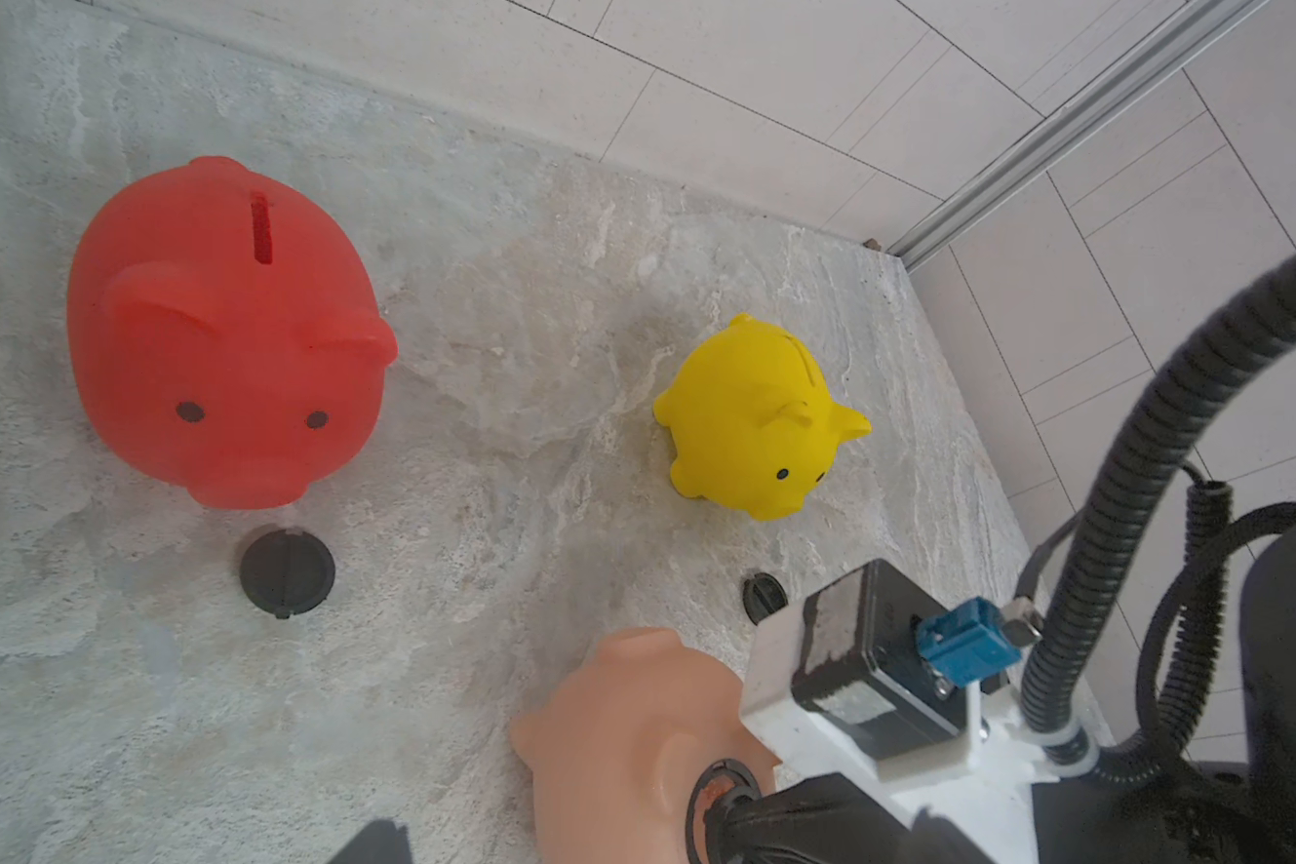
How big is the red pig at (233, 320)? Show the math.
Physical size ≈ 10.9 cm
Edge pixels: (149, 474), (303, 196)
Size in the image = √((303 - 149)² + (474 - 196)²) = 318 px
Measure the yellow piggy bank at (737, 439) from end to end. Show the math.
Physical size ≈ 11.3 cm
Edge pixels: (686, 496), (813, 356)
Size in the image = √((813 - 686)² + (496 - 356)²) = 189 px
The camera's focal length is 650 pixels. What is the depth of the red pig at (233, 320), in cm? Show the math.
Distance = focal length × physical size / size in the image = 650 × 10.9 / 318 = 22.3 cm
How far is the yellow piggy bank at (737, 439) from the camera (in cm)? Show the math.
Distance = focal length × physical size / size in the image = 650 × 11.3 / 189 = 38.9 cm
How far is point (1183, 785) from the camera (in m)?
0.169
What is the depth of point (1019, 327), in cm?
76.3
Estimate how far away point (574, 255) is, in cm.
45.5
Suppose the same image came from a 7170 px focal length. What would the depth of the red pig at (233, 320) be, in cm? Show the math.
Distance = focal length × physical size / size in the image = 7170 × 10.9 / 318 = 245.8 cm
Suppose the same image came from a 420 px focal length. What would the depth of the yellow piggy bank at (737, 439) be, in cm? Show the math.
Distance = focal length × physical size / size in the image = 420 × 11.3 / 189 = 25.1 cm
